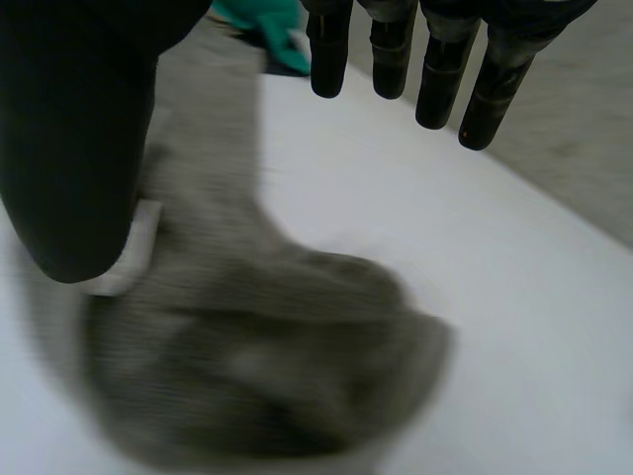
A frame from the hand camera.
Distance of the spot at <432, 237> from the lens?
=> About 36.3cm
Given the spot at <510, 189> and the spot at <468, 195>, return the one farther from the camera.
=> The spot at <510, 189>
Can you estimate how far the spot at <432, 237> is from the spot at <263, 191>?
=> About 16.3cm
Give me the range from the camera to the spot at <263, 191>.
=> About 31.7cm
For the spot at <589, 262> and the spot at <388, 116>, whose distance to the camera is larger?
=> The spot at <388, 116>
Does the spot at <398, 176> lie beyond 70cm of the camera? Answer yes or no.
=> No
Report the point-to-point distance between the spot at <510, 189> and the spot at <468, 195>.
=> About 14.1cm
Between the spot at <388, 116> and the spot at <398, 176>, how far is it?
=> About 21.2cm
